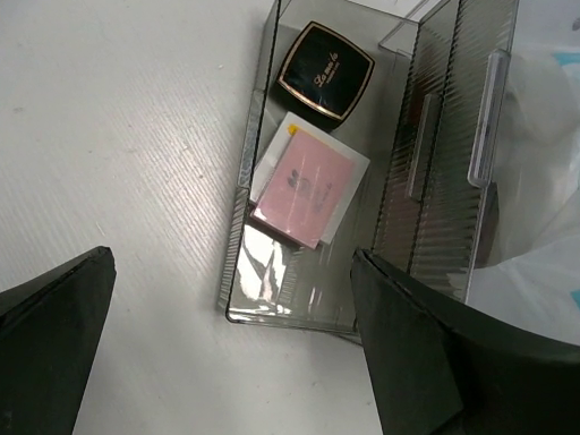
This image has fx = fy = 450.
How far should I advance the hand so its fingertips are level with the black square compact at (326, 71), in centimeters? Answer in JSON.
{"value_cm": 21.8}
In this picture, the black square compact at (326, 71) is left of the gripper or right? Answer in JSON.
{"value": "right"}
